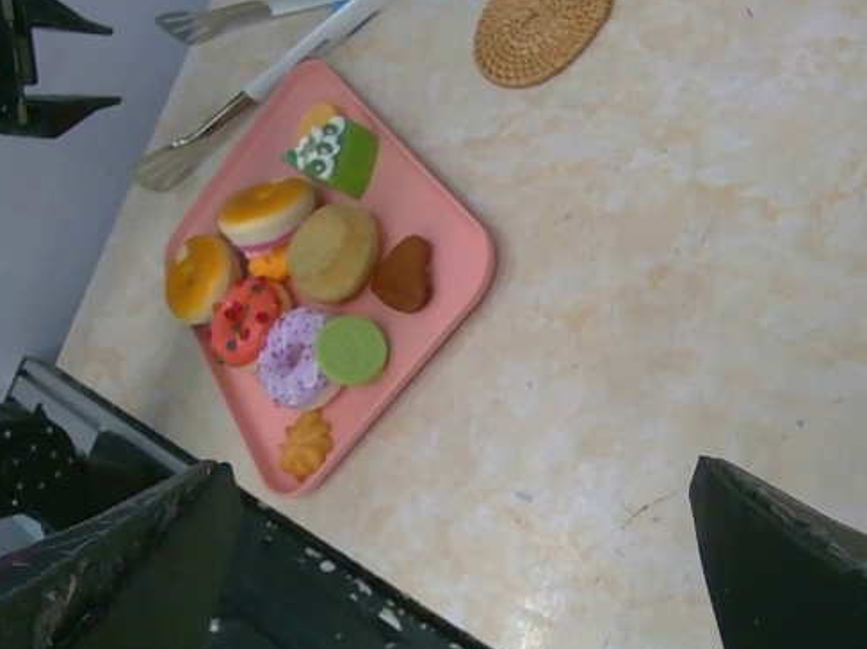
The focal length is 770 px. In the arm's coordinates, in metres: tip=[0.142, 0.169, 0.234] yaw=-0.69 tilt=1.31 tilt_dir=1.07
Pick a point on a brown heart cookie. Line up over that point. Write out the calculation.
Brown heart cookie: at (401, 276)
Going straight down, the gripper lands at: (774, 582)
Offset right in the picture ≈ -0.196 m
Offset up in the picture ≈ 0.195 m
Picture right, in the arm's axes = (cos(yaw), sin(yaw)) = (cos(-0.69), sin(-0.69)) = (0.771, -0.637)
Picture up, in the arm's axes = (-sin(yaw), cos(yaw)) = (0.637, 0.771)
Move = offset right · picture right + offset up · picture up = -0.196 · (0.771, -0.637) + 0.195 · (0.637, 0.771) = (-0.027, 0.275) m
New position = tip + move = (0.142, 0.169) + (-0.027, 0.275) = (0.115, 0.444) m
Distance to move = √((-0.027)² + 0.275²) = 0.276 m
Lined up before moving (within 0.02 m)? 0.276 ≥ 0.02, so no
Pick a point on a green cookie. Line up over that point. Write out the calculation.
Green cookie: at (348, 344)
Going straight down, the gripper lands at: (774, 582)
Offset right in the picture ≈ -0.228 m
Offset up in the picture ≈ 0.153 m
Picture right, in the arm's axes = (cos(yaw), sin(yaw)) = (cos(-0.69), sin(-0.69)) = (0.771, -0.637)
Picture up, in the arm's axes = (-sin(yaw), cos(yaw)) = (0.637, 0.771)
Move = offset right · picture right + offset up · picture up = -0.228 · (0.771, -0.637) + 0.153 · (0.637, 0.771) = (-0.078, 0.263) m
New position = tip + move = (0.142, 0.169) + (-0.078, 0.263) = (0.064, 0.432) m
Distance to move = √((-0.078)² + 0.263²) = 0.274 m
Lined up before moving (within 0.02 m)? 0.274 ≥ 0.02, so no
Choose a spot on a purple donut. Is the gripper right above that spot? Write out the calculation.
Purple donut: at (296, 386)
Going straight down, the gripper lands at: (774, 582)
Offset right in the picture ≈ -0.265 m
Offset up in the picture ≈ 0.130 m
Picture right, in the arm's axes = (cos(yaw), sin(yaw)) = (cos(-0.69), sin(-0.69)) = (0.771, -0.637)
Picture up, in the arm's axes = (-sin(yaw), cos(yaw)) = (0.637, 0.771)
Move = offset right · picture right + offset up · picture up = -0.265 · (0.771, -0.637) + 0.130 · (0.637, 0.771) = (-0.122, 0.269) m
New position = tip + move = (0.142, 0.169) + (-0.122, 0.269) = (0.020, 0.438) m
Distance to move = √((-0.122)² + 0.269²) = 0.295 m
Lined up (within 0.02 m)? 0.295 ≥ 0.02, so no
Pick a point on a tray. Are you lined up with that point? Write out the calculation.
Tray: at (412, 205)
Going straight down, the gripper lands at: (774, 582)
Offset right in the picture ≈ -0.197 m
Offset up in the picture ≈ 0.251 m
Picture right, in the arm's axes = (cos(yaw), sin(yaw)) = (cos(-0.69), sin(-0.69)) = (0.771, -0.637)
Picture up, in the arm's axes = (-sin(yaw), cos(yaw)) = (0.637, 0.771)
Move = offset right · picture right + offset up · picture up = -0.197 · (0.771, -0.637) + 0.251 · (0.637, 0.771) = (0.008, 0.319) m
New position = tip + move = (0.142, 0.169) + (0.008, 0.319) = (0.150, 0.488) m
Distance to move = √(0.008² + 0.319²) = 0.319 m
Lined up (within 0.02 m)? 0.319 ≥ 0.02, so no
